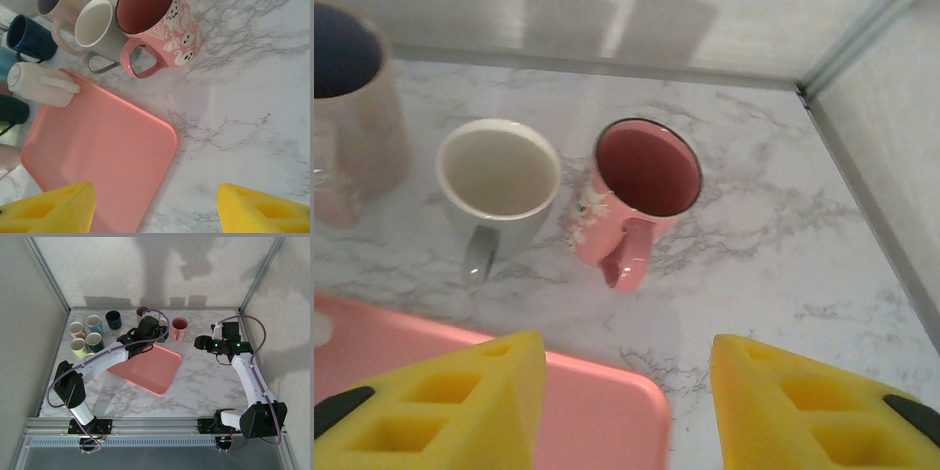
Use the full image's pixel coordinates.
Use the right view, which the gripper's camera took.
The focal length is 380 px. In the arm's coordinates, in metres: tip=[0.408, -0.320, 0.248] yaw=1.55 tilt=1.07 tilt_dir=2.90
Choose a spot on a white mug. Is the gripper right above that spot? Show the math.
White mug: pixel (499, 176)
Where the gripper would land: (515, 412)
Gap right in the picture ≈ -0.043 m
Gap up in the picture ≈ 0.159 m
Picture right, in the arm's axes = (cos(yaw), sin(yaw)) = (cos(1.55), sin(1.55)) = (0.021, 1.000)
Picture up, in the arm's axes = (-sin(yaw), cos(yaw)) = (-1.000, 0.021)
Move = gap right × picture right + gap up × picture up = -0.043 × (0.021, 1.000) + 0.159 × (-1.000, 0.021) = (-0.160, -0.040) m
Goal = tip + move = (0.408, -0.320) + (-0.160, -0.040) = (0.248, -0.360) m
Distance to move = √((-0.160)² + (-0.040)²) = 0.165 m
Lined up (within 0.02 m)? 0.165 ≥ 0.02, so no
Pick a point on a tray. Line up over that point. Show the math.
Tray: pixel (412, 338)
Where the gripper would land: (515, 412)
Gap right in the picture ≈ -0.082 m
Gap up in the picture ≈ 0.046 m
Picture right, in the arm's axes = (cos(yaw), sin(yaw)) = (cos(1.55), sin(1.55)) = (0.021, 1.000)
Picture up, in the arm's axes = (-sin(yaw), cos(yaw)) = (-1.000, 0.021)
Move = gap right × picture right + gap up × picture up = -0.082 × (0.021, 1.000) + 0.046 × (-1.000, 0.021) = (-0.048, -0.081) m
Goal = tip + move = (0.408, -0.320) + (-0.048, -0.081) = (0.360, -0.401) m
Distance to move = √((-0.048)² + (-0.081)²) = 0.094 m
Lined up before the move (within 0.02 m)? 0.094 ≥ 0.02, so no
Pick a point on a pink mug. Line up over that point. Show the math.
Pink mug: pixel (642, 196)
Where the gripper would land: (515, 412)
Gap right in the picture ≈ 0.076 m
Gap up in the picture ≈ 0.173 m
Picture right, in the arm's axes = (cos(yaw), sin(yaw)) = (cos(1.55), sin(1.55)) = (0.021, 1.000)
Picture up, in the arm's axes = (-sin(yaw), cos(yaw)) = (-1.000, 0.021)
Move = gap right × picture right + gap up × picture up = 0.076 × (0.021, 1.000) + 0.173 × (-1.000, 0.021) = (-0.171, 0.080) m
Goal = tip + move = (0.408, -0.320) + (-0.171, 0.080) = (0.237, -0.240) m
Distance to move = √((-0.171)² + 0.080²) = 0.189 m
Lined up before the move (within 0.02 m)? 0.189 ≥ 0.02, so no
